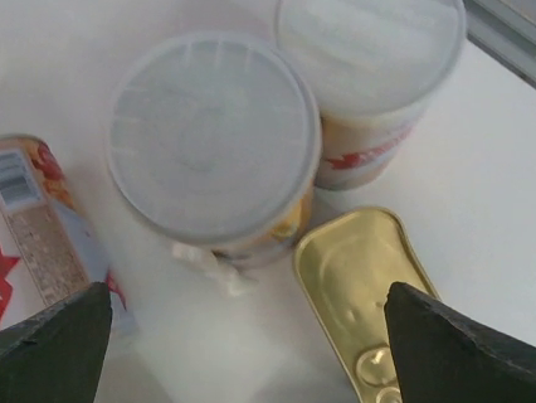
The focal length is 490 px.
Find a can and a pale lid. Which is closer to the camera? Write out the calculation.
Can: pixel (27, 246), depth ~ 23.0 cm
Pale lid: pixel (214, 137), depth ~ 14.8 cm
Depths: 14.8 < 23.0
Closer: pale lid
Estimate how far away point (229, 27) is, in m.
0.30
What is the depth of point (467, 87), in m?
0.28
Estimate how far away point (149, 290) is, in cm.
28.5
